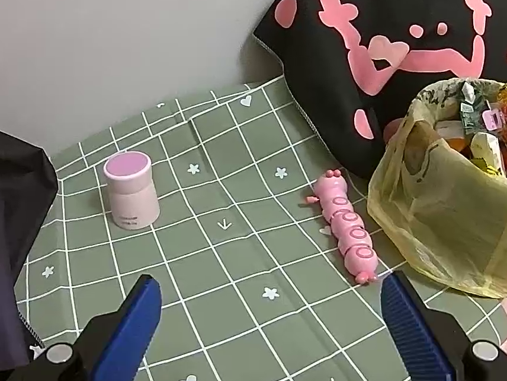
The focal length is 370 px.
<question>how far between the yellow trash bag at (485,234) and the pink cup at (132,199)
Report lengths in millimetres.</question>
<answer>Roughly 334mm.</answer>
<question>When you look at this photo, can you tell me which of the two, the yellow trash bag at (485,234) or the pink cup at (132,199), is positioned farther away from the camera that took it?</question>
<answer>Farther: the pink cup</answer>
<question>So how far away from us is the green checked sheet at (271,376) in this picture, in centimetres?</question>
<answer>It's about 24.2cm away.</answer>
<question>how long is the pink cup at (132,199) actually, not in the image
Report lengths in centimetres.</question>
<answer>8.1cm or so.</answer>
